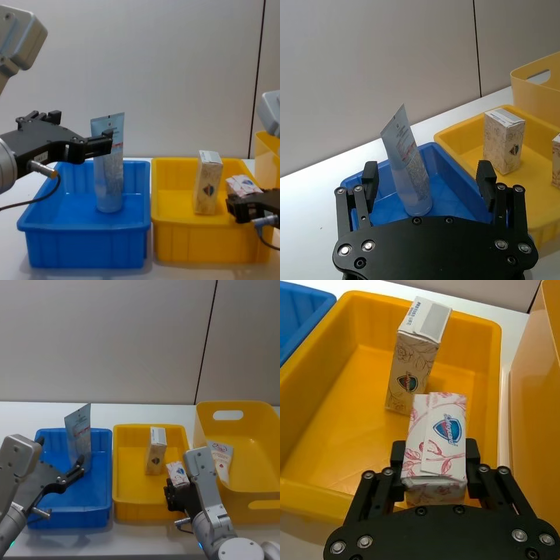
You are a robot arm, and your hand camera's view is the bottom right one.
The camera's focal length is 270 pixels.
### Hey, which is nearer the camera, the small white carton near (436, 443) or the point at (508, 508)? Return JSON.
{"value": "point at (508, 508)"}

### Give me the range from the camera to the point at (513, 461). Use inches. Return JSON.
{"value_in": 10.2}

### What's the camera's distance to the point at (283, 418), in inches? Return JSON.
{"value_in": 8.7}

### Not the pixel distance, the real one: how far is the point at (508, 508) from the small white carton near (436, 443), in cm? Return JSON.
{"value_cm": 5.0}

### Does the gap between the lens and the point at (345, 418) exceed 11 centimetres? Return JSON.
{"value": true}

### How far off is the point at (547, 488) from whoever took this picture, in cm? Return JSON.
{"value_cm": 17.3}

